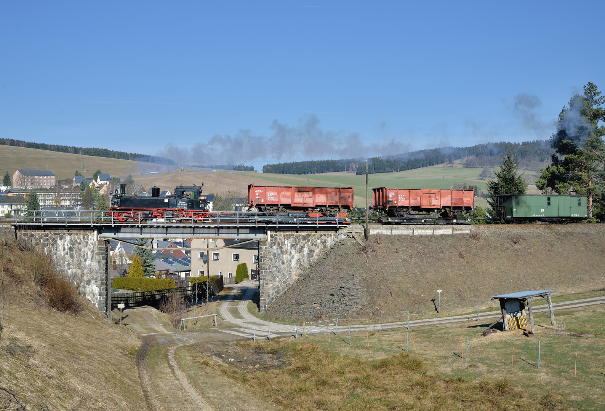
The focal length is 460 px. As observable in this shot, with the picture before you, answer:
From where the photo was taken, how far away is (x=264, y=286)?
40.7 m

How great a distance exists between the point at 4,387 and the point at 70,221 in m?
28.2

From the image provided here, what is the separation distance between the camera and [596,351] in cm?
2150

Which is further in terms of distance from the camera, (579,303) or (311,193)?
(311,193)

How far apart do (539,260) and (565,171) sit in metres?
23.7

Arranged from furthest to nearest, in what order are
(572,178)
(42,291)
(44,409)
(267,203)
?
(572,178) → (267,203) → (42,291) → (44,409)

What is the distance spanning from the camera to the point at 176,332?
36031mm

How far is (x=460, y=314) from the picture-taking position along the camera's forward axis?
114 feet

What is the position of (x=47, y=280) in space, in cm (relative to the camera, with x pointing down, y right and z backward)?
(567, -1932, -3478)

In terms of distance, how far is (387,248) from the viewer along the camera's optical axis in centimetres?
4181

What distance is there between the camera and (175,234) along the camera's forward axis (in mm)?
39281

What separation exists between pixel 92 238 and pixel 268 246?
1483 centimetres

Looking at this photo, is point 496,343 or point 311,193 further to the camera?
point 311,193

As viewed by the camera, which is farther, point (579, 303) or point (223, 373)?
point (579, 303)

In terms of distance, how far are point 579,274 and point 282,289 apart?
27.0 meters

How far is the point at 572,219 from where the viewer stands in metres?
54.3

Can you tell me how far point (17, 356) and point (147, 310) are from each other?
31188 mm

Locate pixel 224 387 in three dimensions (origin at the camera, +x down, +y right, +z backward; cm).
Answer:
(823, -349, -2069)

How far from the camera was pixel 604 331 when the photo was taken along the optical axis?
2445cm

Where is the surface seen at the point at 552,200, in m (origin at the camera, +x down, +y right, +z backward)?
(-0.54, 28.54, -52.31)

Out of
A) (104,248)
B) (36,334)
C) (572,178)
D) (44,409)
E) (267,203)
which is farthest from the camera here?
(572,178)

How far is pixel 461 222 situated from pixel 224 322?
2594 cm

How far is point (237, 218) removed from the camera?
40.6 metres
